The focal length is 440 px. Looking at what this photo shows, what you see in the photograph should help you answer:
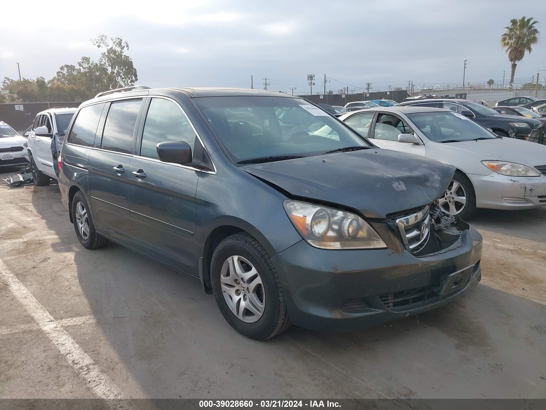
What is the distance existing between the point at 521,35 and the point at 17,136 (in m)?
51.1

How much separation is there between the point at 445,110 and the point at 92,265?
5.92 metres

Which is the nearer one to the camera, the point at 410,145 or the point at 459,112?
the point at 410,145

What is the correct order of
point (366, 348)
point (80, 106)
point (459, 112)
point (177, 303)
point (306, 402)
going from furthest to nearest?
point (459, 112), point (80, 106), point (177, 303), point (366, 348), point (306, 402)

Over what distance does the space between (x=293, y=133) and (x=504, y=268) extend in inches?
100

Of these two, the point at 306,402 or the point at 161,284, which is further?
the point at 161,284

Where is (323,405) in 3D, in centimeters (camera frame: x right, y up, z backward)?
(29, -115, -253)

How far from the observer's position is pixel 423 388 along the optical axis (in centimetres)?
262

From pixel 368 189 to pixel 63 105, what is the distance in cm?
4028

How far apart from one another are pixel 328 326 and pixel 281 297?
1.14 feet

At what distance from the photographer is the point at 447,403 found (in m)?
2.48

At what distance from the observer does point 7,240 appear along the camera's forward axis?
6.15m

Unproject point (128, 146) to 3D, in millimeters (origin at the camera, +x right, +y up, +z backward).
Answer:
(-1410, 570, -4281)

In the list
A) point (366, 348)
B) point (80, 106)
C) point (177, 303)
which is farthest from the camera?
point (80, 106)

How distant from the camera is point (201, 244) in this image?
3406mm

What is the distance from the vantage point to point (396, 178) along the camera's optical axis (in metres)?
3.12

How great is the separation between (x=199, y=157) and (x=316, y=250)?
4.20 feet

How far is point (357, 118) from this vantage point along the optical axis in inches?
308

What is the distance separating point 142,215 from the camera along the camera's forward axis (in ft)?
13.2

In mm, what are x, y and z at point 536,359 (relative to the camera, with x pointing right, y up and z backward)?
(1727, -1010, -2881)

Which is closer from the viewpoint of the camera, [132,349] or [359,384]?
[359,384]

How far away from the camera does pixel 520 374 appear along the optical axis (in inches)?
107

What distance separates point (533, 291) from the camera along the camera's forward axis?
154 inches
